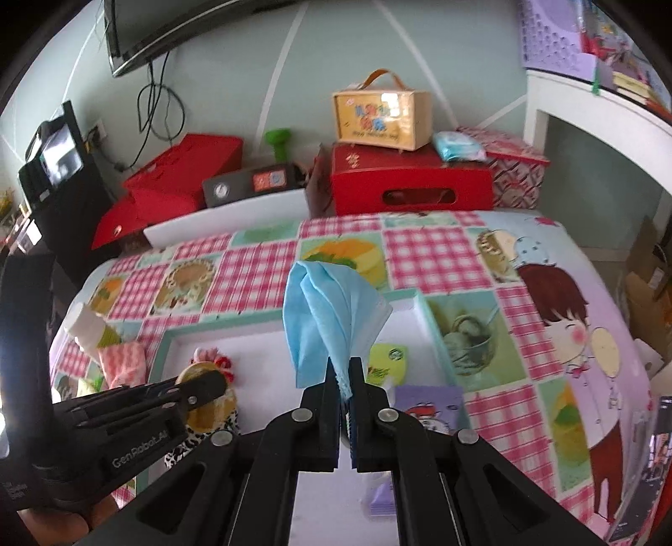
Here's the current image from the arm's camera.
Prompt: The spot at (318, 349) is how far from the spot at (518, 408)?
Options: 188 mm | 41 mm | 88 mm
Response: 188 mm

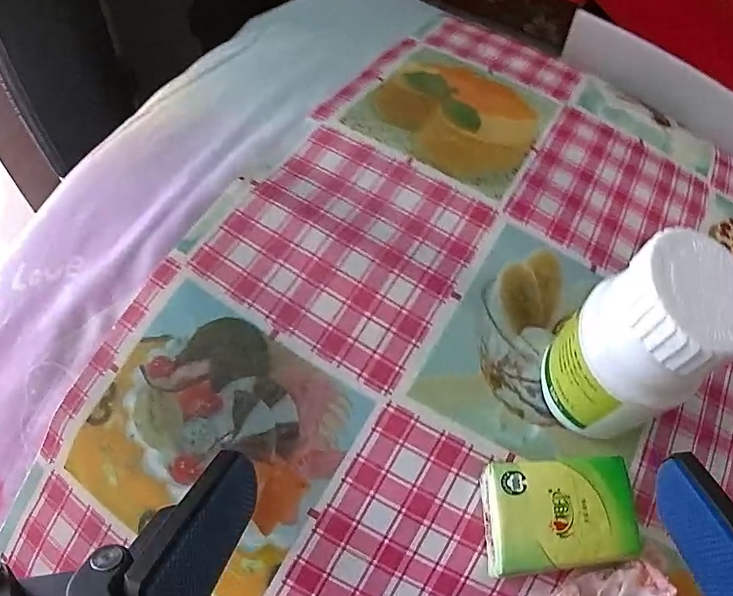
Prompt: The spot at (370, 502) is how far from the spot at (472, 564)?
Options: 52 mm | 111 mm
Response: 52 mm

